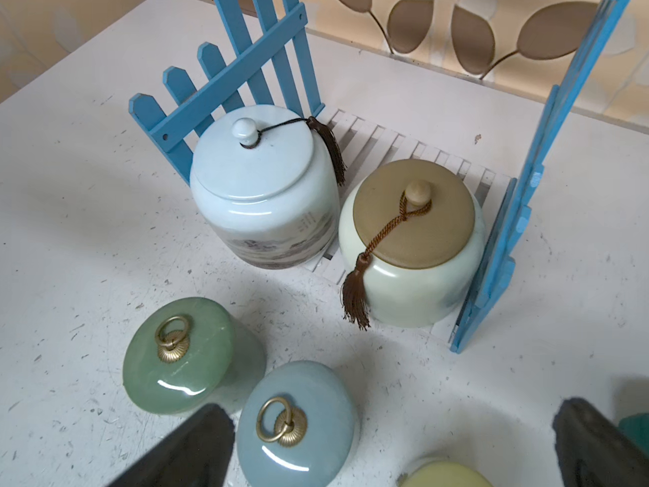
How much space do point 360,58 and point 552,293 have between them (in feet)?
1.477

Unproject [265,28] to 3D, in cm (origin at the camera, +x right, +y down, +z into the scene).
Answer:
(-5.6, -20.4, 35.1)

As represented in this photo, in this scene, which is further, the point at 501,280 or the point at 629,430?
the point at 629,430

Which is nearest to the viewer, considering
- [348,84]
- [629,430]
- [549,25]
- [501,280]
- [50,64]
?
[501,280]

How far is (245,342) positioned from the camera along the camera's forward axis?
0.308m

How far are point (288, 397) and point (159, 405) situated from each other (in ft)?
0.294

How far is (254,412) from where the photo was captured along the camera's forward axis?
0.248 m

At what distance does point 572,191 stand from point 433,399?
11.86 inches

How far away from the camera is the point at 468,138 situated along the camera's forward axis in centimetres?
44.5

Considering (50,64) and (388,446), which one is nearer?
(388,446)

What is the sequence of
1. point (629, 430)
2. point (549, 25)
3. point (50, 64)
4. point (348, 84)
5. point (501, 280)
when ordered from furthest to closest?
point (50, 64), point (348, 84), point (549, 25), point (629, 430), point (501, 280)

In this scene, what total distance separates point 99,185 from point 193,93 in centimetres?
24.6

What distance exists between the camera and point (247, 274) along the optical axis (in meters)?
0.402

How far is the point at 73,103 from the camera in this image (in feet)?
1.902

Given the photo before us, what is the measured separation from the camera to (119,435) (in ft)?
1.137

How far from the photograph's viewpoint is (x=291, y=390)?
24.6cm

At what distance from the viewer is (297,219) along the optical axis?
297 millimetres

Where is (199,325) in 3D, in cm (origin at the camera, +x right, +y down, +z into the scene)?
(-9.1, 5.8, 28.3)

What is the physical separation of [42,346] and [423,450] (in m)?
0.386

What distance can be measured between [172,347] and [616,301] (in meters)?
0.421

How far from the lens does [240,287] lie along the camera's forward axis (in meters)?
0.395

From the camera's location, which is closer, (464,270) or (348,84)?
(464,270)

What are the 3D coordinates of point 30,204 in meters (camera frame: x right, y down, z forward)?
(-0.354, -0.046, 0.493)
